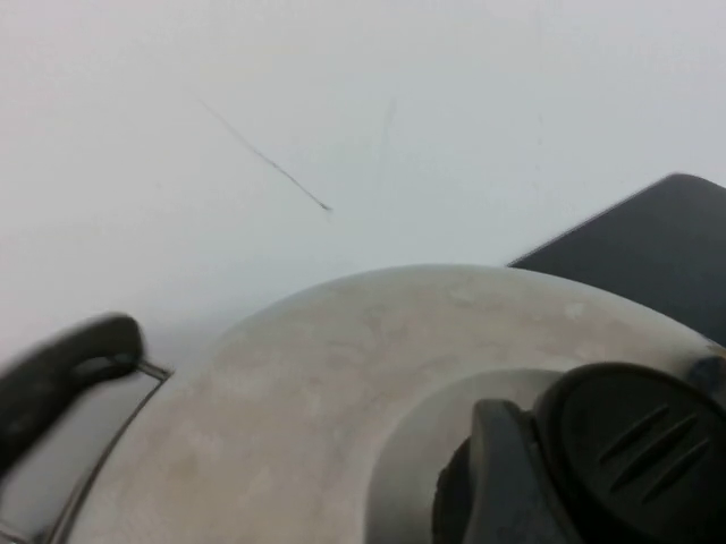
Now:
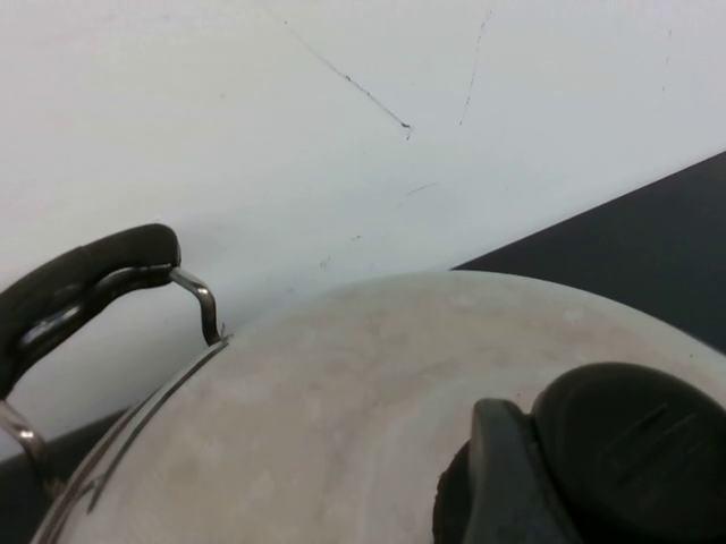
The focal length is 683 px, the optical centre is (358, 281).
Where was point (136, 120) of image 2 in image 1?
[75, 215]
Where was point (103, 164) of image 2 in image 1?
[39, 261]
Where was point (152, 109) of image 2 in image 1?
[91, 204]
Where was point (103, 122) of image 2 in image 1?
[42, 219]
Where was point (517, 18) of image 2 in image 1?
[421, 114]
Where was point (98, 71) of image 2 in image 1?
[39, 169]
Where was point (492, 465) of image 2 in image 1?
on the gripper
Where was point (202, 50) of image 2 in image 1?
[143, 146]
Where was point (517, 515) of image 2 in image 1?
on the gripper
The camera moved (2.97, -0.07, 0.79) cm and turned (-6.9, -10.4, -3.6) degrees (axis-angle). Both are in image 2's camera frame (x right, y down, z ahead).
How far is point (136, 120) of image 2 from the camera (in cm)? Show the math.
In image 1: (75, 215)
Lens distortion: small
With the camera's turn undone = (75, 215) rotated by (6.9, 10.4, 3.6) degrees = (214, 123)
Parallax in x = 214 - 136 = 78 px
Pixels from centre = 214 - 358 = -144 px
Depth = (focal length * move right - pixels from centre * move ahead) / parallax = (683 * 2.97 - (-144) * 0.79) / 78 = (2028.51 - (-113.76)) / 78 = 2142.27 / 78 = 27.5 cm
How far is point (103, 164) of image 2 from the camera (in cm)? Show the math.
In image 1: (39, 261)
Lens distortion: small
With the camera's turn undone = (39, 261) rotated by (6.9, 10.4, 3.6) degrees = (181, 166)
Parallax in x = 181 - 103 = 78 px
Pixels from centre = 181 - 358 = -177 px
Depth = (focal length * move right - pixels from centre * move ahead) / parallax = (683 * 2.97 - (-177) * 0.79) / 78 = (2028.51 - (-139.83)) / 78 = 2168.34 / 78 = 27.8 cm
